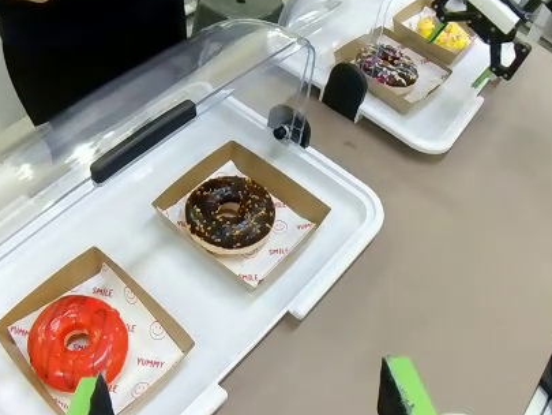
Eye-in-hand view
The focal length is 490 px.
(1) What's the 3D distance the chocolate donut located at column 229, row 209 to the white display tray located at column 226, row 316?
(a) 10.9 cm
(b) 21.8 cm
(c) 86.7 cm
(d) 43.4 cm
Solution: (a) 10.9 cm
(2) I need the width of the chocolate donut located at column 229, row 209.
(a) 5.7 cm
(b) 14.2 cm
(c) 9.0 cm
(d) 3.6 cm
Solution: (c) 9.0 cm
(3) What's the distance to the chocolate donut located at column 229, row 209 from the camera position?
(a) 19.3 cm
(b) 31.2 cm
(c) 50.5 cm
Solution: (c) 50.5 cm
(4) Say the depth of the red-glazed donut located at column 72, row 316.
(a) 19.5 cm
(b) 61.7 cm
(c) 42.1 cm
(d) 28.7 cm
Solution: (c) 42.1 cm
